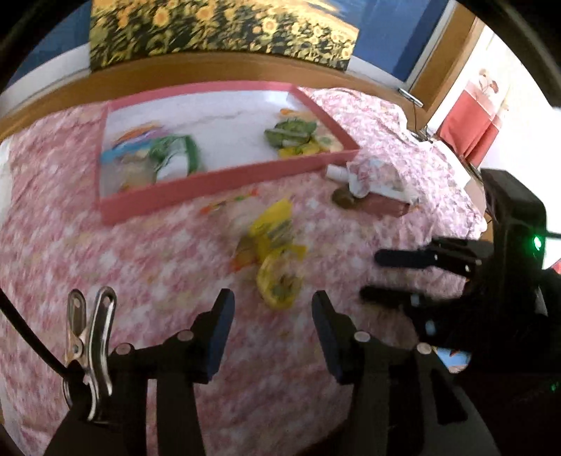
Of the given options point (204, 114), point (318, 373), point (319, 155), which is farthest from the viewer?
point (204, 114)

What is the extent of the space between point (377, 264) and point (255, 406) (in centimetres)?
15.7

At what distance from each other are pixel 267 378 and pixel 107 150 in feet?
0.75

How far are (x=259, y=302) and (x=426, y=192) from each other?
0.34 meters

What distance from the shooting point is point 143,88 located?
0.20 meters

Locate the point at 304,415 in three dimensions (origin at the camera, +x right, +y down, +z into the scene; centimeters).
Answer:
(2.1, 11.3, 10.3)

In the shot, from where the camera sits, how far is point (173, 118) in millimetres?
215

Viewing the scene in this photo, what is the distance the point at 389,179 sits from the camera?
217 millimetres

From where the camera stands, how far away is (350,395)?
0.375 ft

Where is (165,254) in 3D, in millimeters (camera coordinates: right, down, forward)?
(-75, 11, 140)

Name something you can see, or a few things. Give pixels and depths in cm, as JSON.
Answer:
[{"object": "green-and-white packet", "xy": [175, 154], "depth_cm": 15.1}, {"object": "crumpled yellow foil snack bag", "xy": [275, 230], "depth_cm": 13.5}, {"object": "green crinkled packet", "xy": [290, 131], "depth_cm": 21.4}, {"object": "shallow pink cardboard tray", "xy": [224, 180], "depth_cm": 17.1}, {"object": "round yellow snack packet", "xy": [279, 285], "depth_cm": 13.7}, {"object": "pink flowered cloth", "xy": [175, 253], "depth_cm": 14.2}]

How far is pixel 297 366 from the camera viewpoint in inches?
4.78

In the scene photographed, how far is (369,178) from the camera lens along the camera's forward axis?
8.28 inches

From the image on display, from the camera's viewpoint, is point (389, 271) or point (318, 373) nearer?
point (318, 373)

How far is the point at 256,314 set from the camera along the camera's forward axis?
0.446 ft

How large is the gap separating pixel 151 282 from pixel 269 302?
80 mm

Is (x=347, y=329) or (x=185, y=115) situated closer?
(x=347, y=329)

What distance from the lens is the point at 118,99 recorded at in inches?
6.88
